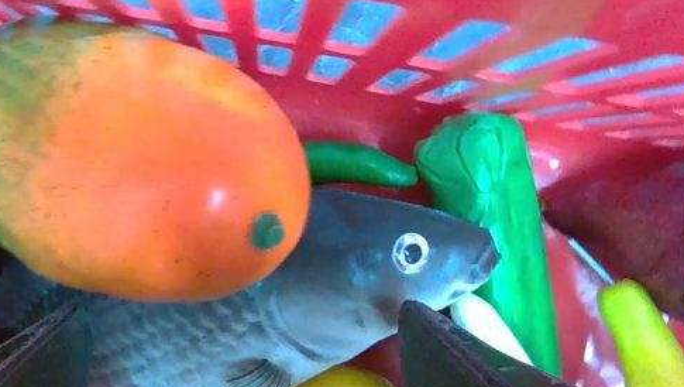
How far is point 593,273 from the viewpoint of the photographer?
8.63 inches

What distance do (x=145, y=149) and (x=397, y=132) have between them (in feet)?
0.357

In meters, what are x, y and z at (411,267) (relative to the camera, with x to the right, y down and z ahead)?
(0.016, 0.019, 0.155)

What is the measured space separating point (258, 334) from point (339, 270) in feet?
0.089

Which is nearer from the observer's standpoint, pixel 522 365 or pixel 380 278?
pixel 522 365

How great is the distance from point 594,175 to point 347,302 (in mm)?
106

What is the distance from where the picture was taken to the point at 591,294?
220 millimetres

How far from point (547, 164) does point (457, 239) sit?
71mm

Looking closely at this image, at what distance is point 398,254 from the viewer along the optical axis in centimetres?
15.5

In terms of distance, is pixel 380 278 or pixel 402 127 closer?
pixel 380 278

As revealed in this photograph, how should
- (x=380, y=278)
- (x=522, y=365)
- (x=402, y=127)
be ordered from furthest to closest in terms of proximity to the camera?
(x=402, y=127)
(x=380, y=278)
(x=522, y=365)

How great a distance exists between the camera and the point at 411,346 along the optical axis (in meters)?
0.135

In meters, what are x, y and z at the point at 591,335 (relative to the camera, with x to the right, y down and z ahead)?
(0.086, 0.050, 0.223)

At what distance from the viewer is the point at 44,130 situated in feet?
0.384

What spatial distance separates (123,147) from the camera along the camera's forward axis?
11.6cm

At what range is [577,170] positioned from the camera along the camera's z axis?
215 mm

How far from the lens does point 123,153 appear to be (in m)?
0.115

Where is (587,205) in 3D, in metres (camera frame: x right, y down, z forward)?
(0.079, 0.005, 0.214)

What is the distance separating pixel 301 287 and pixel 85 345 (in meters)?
0.055

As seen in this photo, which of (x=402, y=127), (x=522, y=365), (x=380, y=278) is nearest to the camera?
(x=522, y=365)

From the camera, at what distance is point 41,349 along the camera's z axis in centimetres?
10.3

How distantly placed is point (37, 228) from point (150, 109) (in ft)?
0.114
